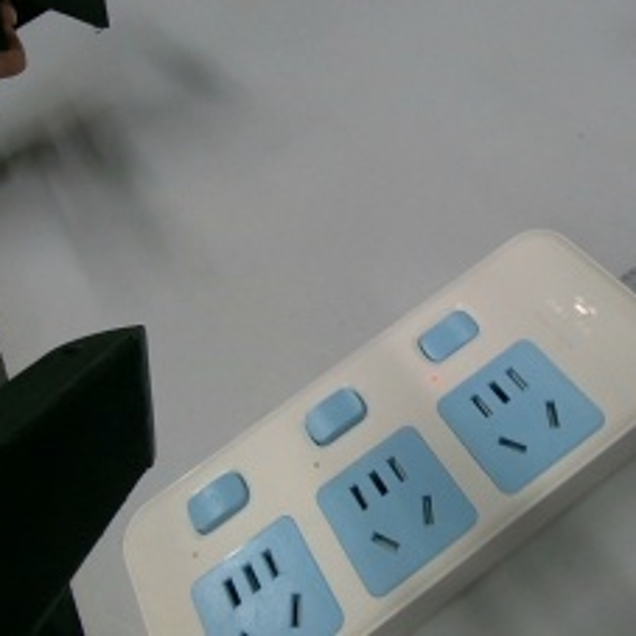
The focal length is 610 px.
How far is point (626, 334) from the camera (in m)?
0.171
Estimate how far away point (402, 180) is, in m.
0.270
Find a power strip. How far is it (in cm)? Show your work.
Position in the image: (379, 488)
Edge pixels: (333, 368), (481, 572)
Size in the image = sqrt((481 - 333)**2 + (572 - 368)**2) = 252 px
Real size ~ 7.2 cm
Distance from the camera = focal length * real size / size in the image = 610 * 7.2 / 252 = 17.4 cm
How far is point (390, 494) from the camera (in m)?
0.165
